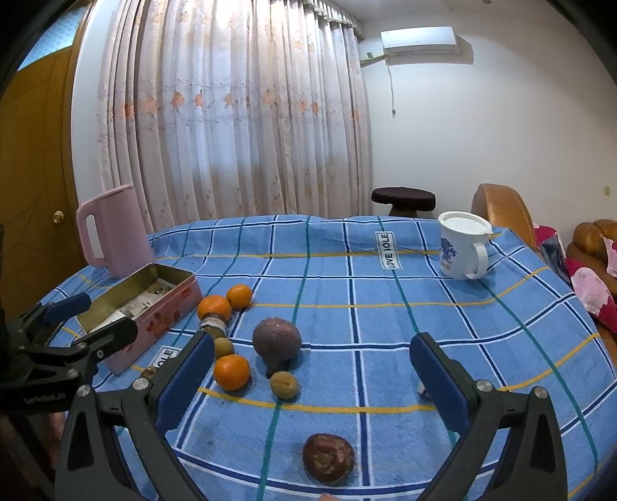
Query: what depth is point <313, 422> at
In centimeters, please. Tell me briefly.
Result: About 16.9 cm from the camera.
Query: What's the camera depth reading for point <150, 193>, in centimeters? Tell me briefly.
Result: Approximately 93.4 cm.
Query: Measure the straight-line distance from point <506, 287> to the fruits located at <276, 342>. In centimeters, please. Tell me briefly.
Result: Roughly 34.8 cm.
